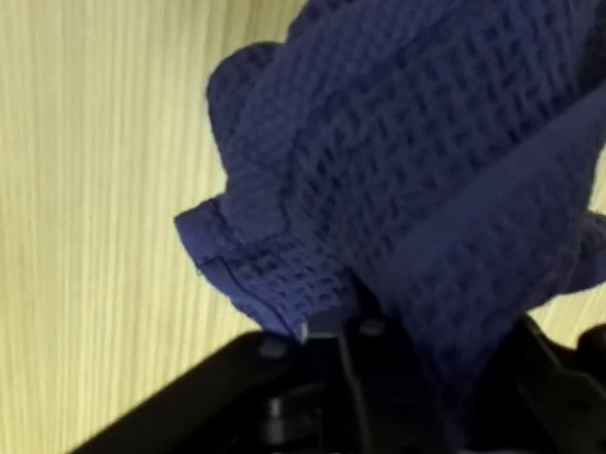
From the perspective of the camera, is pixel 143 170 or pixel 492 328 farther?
pixel 143 170

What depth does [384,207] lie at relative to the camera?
0.129 m

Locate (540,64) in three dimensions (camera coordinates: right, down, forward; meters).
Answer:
(0.041, -0.028, 0.124)

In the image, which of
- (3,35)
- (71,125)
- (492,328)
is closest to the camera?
(492,328)

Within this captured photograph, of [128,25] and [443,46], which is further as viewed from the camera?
[128,25]

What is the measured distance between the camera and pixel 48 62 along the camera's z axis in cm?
26.6

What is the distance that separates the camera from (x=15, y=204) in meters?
0.296

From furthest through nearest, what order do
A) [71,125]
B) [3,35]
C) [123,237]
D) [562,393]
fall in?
[123,237] → [71,125] → [3,35] → [562,393]

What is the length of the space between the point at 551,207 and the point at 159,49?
185mm

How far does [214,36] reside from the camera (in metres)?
0.265

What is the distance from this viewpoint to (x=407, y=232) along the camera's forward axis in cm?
12.7

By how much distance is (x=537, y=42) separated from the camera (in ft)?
0.403

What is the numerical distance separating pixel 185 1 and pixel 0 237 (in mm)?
134

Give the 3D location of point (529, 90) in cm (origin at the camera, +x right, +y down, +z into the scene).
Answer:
(3.9, -2.3, 12.4)

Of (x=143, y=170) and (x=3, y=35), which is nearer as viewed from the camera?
(x=3, y=35)

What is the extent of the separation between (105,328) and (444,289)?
24.6 centimetres

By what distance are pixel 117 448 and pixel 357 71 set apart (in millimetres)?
77

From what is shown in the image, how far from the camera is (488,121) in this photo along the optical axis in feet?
0.408

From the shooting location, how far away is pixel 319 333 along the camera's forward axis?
12.6 cm

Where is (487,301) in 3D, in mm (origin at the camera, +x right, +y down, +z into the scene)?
(31, 13, 122)

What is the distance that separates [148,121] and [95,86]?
0.024 meters

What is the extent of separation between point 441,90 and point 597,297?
0.819 feet

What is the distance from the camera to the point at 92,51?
265 millimetres
